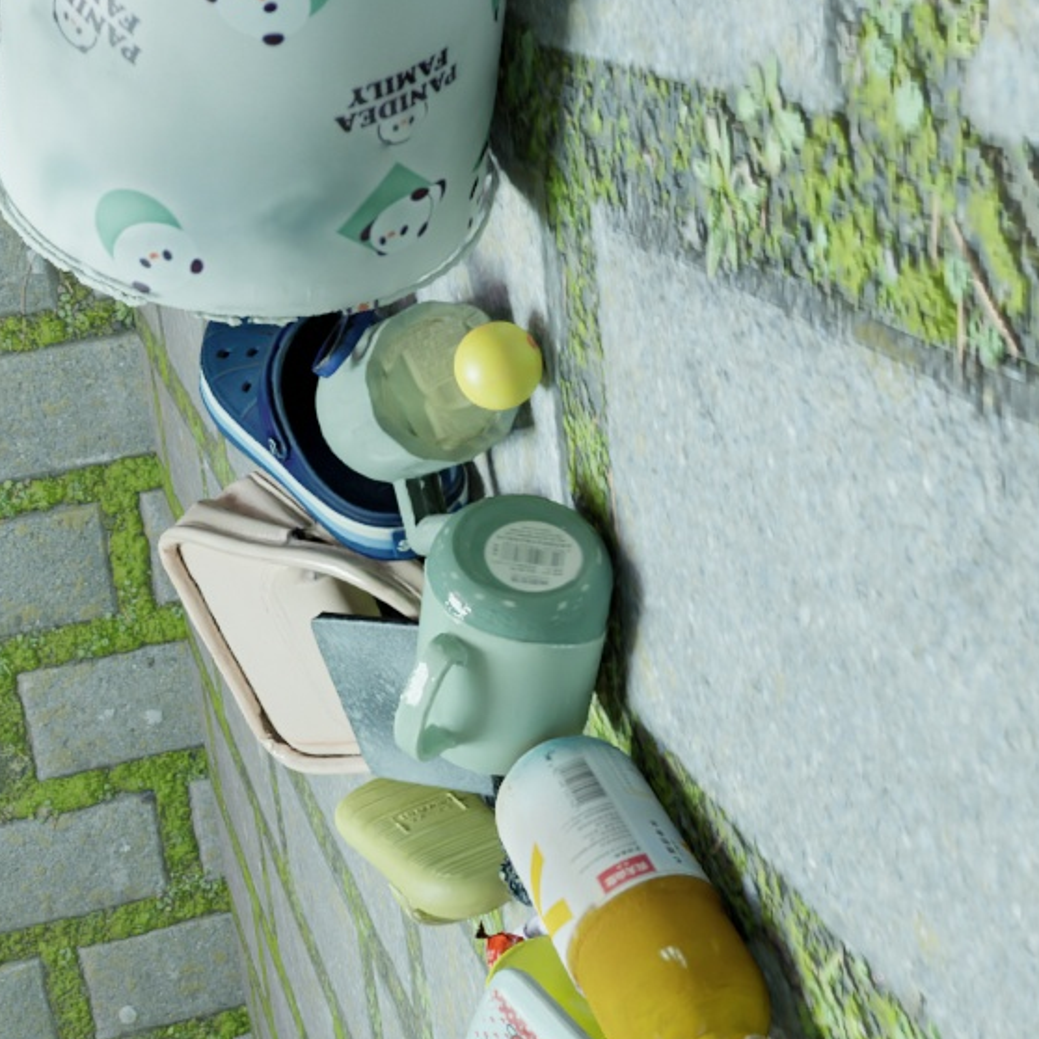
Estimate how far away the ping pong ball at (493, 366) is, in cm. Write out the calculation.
Edge pixels: (498, 320), (498, 412)
Physical span ≈ 4.2 cm
Span in pixels = 412 - 320 = 92 px
Focal length ≈ 1710 px
Depth = focal length × physical span / span in pixels = 1710 × 4.2 / 92 = 78.1 cm
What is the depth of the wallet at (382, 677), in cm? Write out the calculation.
Edge pixels: (311, 622), (494, 793)
Physical span ≈ 13.9 cm
Span in pixels = √((494 - 311)² + (793 - 622)²) = 250 px
Depth = focal length × physical span / span in pixels = 1710 × 13.9 / 250 = 95.1 cm
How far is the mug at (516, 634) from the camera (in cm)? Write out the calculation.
Edge pixels: (534, 494), (479, 774)
Physical span ≈ 12.5 cm
Span in pixels = √((534 - 479)² + (774 - 494)²) = 285 px
Depth = focal length × physical span / span in pixels = 1710 × 12.5 / 285 = 75.0 cm
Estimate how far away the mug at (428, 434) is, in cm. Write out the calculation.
Edge pixels: (537, 347), (400, 549)
Physical span ≈ 12.1 cm
Span in pixels = √((537 - 400)² + (549 - 347)²) = 244 px
Depth = focal length × physical span / span in pixels = 1710 × 12.1 / 244 = 84.8 cm
